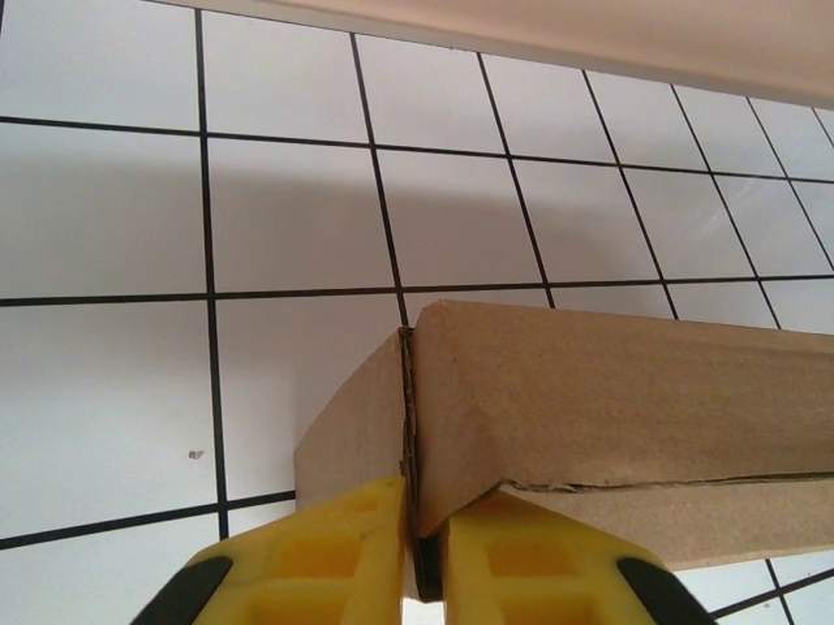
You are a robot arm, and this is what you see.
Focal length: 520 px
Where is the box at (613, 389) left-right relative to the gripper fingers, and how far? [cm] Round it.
4 right

